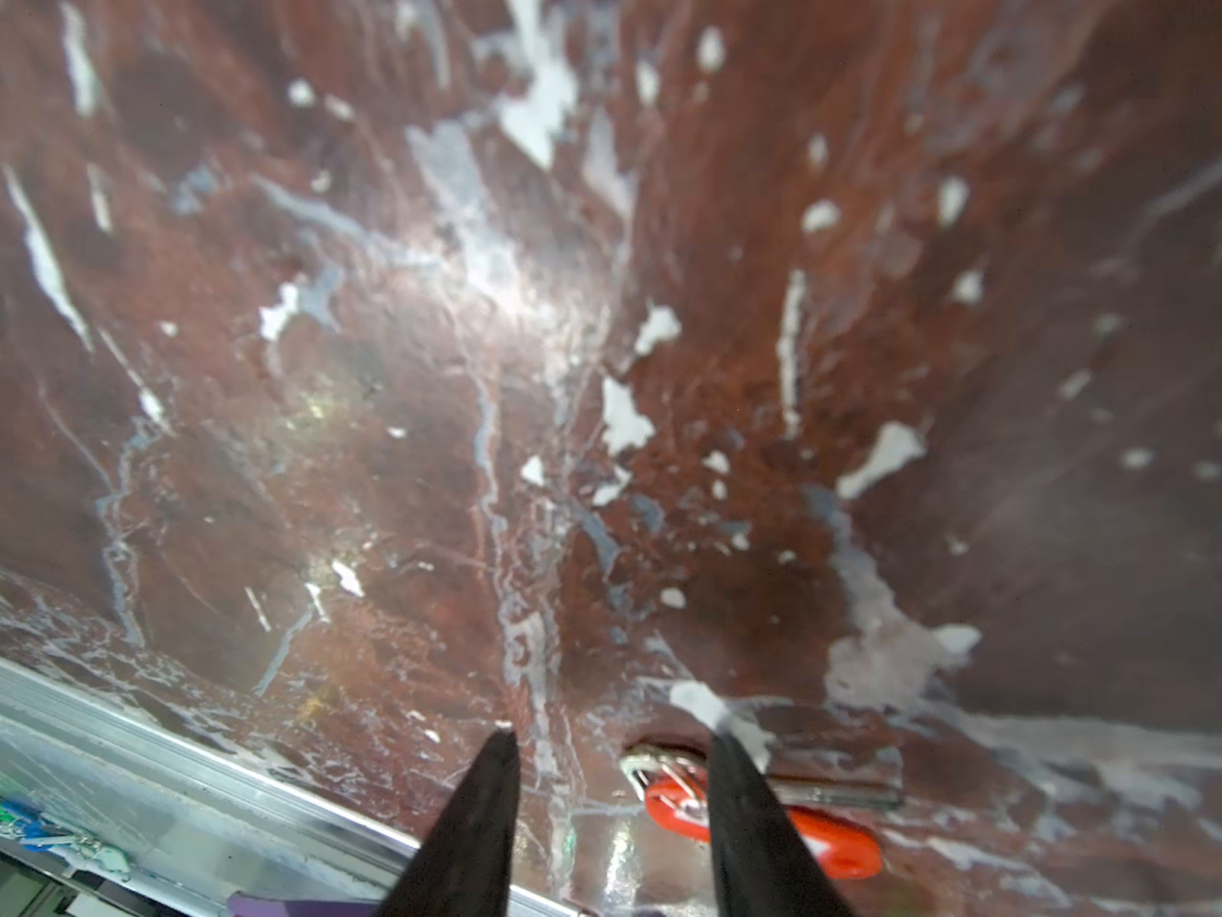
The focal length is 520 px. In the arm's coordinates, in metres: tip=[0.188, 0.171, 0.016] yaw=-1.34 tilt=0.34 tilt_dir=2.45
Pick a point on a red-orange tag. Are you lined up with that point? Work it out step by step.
Red-orange tag: at (836, 833)
Where the gripper would land: (611, 711)
Gap right in the picture ≈ 0.046 m
Gap up in the picture ≈ -0.019 m
Picture right, in the arm's axes = (cos(yaw), sin(yaw)) = (cos(-1.34), sin(-1.34)) = (0.229, -0.973)
Picture up, in the arm's axes = (-sin(yaw), cos(yaw)) = (0.973, 0.229)
Move = gap right × picture right + gap up × picture up = 0.046 × (0.229, -0.973) + (-0.019) × (0.973, 0.229) = (-0.008, -0.049) m
Target = tip + move = (0.188, 0.171) + (-0.008, -0.049) = (0.180, 0.122) m
Length of the move = √((-0.008)² + (-0.049)²) = 0.050 m
Lined up (within 0.02 m)? 0.050 ≥ 0.02, so no
